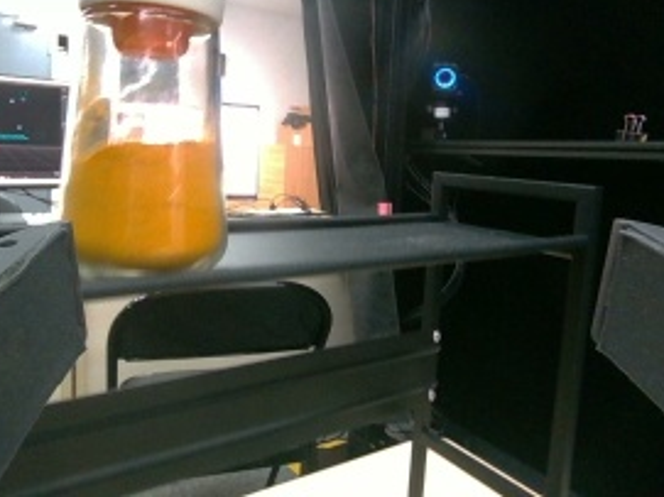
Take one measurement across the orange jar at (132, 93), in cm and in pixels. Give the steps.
Physical span ≈ 5.4 cm
Opposite edges: (79, 93), (216, 93)
Span in the image = 216 - 79 = 137 px
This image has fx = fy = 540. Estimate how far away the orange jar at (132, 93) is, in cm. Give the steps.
Distance = focal length * physical span / span in the image = 540 * 5.4 / 137 = 21.3 cm
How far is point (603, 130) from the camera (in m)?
1.180
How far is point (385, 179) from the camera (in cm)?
161.0
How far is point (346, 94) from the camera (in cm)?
160.0
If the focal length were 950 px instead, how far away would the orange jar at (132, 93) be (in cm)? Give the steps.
Distance = focal length * physical span / span in the image = 950 * 5.4 / 137 = 37.4 cm
